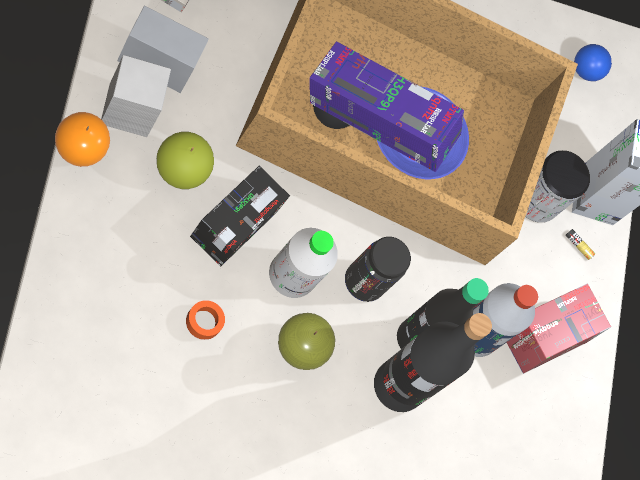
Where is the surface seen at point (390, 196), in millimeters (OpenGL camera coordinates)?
(98, 61, -2493)

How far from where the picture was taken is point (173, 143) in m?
2.423

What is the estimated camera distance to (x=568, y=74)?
2.583 m

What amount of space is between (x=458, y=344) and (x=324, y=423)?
274 mm

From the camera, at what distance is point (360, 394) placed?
96.68 inches

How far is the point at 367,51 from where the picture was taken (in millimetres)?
2633

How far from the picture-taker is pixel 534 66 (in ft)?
8.575

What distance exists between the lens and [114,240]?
2.423 meters

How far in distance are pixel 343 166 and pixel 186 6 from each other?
1.125 ft

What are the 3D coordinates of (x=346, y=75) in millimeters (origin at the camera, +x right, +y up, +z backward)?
(36, 225, -2446)

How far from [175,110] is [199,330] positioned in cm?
32.8

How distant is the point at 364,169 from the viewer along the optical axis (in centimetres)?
244.9

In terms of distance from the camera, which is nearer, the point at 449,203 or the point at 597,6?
the point at 449,203

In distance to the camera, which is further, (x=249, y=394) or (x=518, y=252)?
(x=518, y=252)

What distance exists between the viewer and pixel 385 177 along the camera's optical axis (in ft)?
8.033

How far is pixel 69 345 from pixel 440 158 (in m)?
0.562

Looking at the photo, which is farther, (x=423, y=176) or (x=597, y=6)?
(x=597, y=6)
